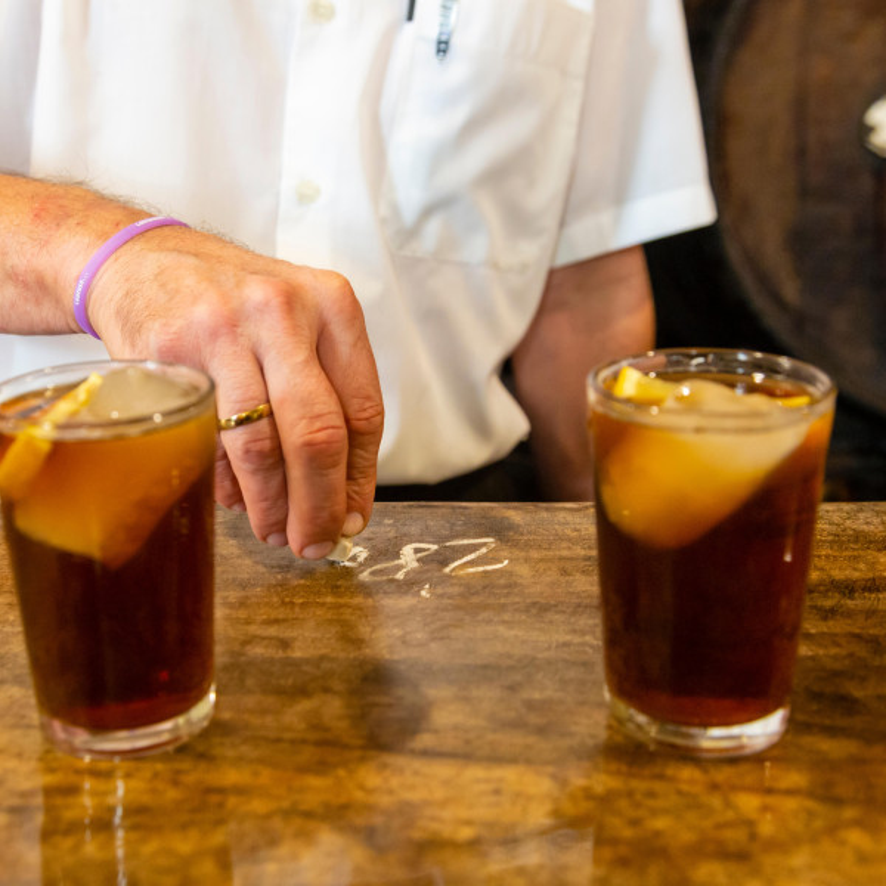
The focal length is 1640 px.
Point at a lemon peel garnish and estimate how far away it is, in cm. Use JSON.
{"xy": [40, 440], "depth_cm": 45.2}
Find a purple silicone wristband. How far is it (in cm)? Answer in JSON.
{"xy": [102, 257], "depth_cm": 60.3}
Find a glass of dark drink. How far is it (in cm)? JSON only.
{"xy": [706, 538], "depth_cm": 45.8}
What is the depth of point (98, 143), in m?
0.808
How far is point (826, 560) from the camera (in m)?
0.583
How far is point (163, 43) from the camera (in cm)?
78.5
